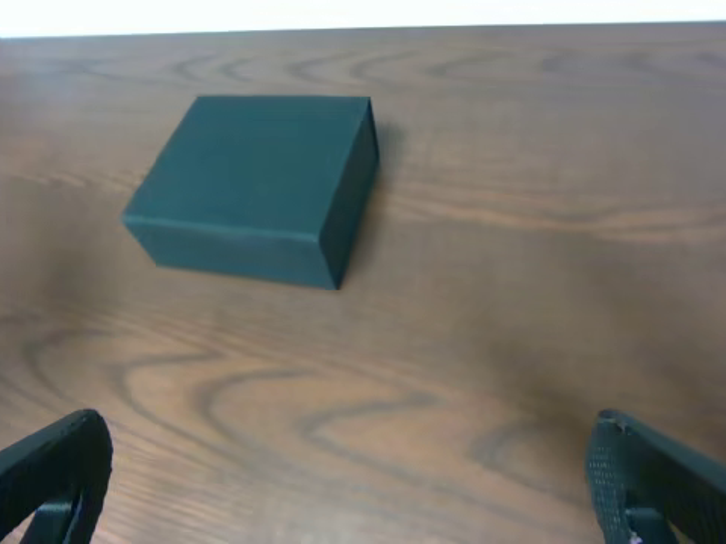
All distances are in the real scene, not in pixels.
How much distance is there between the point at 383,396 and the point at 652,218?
294 mm

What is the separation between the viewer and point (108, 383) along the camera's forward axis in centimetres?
44.7

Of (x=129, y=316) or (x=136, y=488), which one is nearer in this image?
(x=136, y=488)

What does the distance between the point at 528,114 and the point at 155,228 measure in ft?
1.371

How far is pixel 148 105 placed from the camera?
69.3 centimetres

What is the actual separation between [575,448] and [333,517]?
0.181 metres

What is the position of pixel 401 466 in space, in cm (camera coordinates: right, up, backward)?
(2.9, -14.5, -36.8)

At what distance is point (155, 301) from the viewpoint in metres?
0.491

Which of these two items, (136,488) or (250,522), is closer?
(250,522)

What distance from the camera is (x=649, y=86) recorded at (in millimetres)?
550

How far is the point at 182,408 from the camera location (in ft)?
1.382

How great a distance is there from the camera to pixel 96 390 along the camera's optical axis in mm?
444

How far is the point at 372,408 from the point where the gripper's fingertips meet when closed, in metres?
0.310

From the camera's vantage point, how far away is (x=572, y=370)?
0.388m

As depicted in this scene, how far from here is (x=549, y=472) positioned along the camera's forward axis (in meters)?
0.350

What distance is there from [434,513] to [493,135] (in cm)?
38.9

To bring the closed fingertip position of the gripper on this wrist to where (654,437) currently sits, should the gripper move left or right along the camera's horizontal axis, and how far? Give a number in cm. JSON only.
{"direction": "right", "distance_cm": 5.1}

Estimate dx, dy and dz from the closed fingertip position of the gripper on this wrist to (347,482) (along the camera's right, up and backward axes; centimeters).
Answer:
(-0.8, -12.4, -27.3)

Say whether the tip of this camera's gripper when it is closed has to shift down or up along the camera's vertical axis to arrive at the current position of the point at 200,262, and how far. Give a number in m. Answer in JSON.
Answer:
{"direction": "up", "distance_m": 0.044}

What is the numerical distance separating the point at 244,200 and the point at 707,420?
396 millimetres

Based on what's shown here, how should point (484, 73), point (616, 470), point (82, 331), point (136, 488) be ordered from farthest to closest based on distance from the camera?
point (484, 73), point (82, 331), point (136, 488), point (616, 470)

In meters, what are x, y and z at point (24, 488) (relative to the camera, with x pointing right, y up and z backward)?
(-0.049, -0.032, -0.069)

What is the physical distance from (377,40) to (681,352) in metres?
0.542

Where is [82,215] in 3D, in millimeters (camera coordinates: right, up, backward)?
(-343, 69, -584)

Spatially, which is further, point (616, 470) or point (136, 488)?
point (136, 488)

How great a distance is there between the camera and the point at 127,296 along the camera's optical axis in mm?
501

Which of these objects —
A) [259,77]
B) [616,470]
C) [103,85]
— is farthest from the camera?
[103,85]
